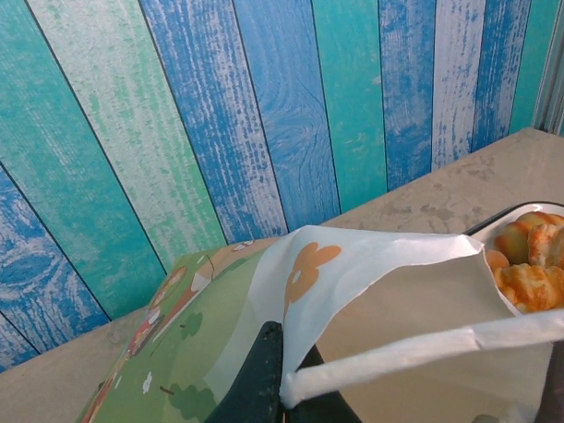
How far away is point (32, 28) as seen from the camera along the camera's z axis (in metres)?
0.33

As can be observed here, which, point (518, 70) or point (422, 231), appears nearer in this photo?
point (422, 231)

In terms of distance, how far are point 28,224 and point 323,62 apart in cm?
40.5

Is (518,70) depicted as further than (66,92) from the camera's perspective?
Yes

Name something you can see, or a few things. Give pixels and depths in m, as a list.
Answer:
- bread (534, 259): 0.364 m

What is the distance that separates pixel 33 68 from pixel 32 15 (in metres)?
0.05

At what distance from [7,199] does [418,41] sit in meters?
0.56

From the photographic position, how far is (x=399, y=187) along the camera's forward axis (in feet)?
2.04

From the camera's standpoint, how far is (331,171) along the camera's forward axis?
1.799 feet

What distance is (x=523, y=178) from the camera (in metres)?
0.55

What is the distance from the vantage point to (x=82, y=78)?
36.5 centimetres

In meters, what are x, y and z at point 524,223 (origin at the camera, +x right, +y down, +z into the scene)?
(0.280, 0.013, 0.411)

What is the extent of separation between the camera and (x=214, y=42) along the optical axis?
0.40 m

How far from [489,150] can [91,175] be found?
0.63m

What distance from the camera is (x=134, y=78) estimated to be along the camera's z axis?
38.5 cm

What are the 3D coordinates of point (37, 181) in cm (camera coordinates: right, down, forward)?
(-26.6, -3.3, 38.8)

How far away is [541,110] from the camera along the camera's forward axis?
0.68 metres

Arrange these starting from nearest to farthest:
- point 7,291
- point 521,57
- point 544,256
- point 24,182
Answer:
point 544,256 < point 24,182 < point 7,291 < point 521,57
